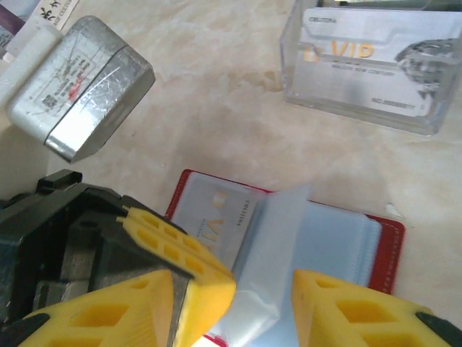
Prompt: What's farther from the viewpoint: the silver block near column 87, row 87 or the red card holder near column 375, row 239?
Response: red card holder

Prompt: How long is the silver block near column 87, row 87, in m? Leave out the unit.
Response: 0.040

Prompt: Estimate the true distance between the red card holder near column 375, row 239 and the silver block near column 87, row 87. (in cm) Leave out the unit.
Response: 15.6

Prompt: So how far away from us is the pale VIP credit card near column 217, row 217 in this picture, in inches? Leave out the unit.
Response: 7.9

